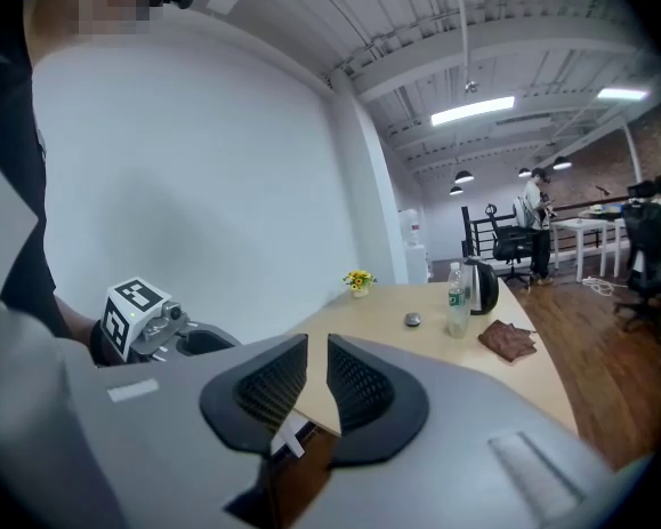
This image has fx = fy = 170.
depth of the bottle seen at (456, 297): 56.5 cm
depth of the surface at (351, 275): 107.5 cm
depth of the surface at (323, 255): 111.2 cm
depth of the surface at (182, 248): 47.9 cm
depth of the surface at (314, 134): 113.0 cm
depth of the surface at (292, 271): 89.6 cm
